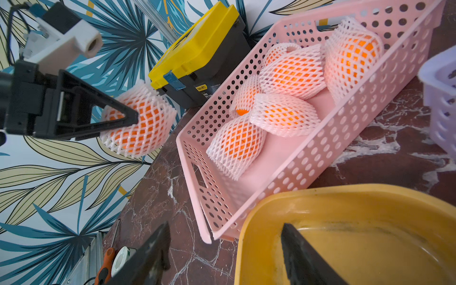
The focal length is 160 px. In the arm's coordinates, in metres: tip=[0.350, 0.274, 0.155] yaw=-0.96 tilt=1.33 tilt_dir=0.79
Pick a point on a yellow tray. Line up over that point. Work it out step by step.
Yellow tray: at (380, 230)
Spot straight below the gripper: (302, 272)
Error right in the image: about 0.084 m
Error up in the image: about 0.022 m
Image right, in the arm's axes = (cos(yaw), sin(yaw)) = (cos(-0.96), sin(-0.96)) = (0.574, -0.819)
Image up, in the arm's axes = (-sin(yaw), cos(yaw)) = (0.819, 0.574)
Move = error right * image right + error up * image up = 0.084 * (0.574, -0.819) + 0.022 * (0.819, 0.574) = (0.066, -0.056) m
Target = tip + move = (0.350, 0.274) + (0.066, -0.056) = (0.416, 0.218) m
Length of the move = sqrt(0.066^2 + (-0.056)^2) = 0.087 m
Lined up before the move (within 0.02 m)? 0.087 >= 0.02, so no
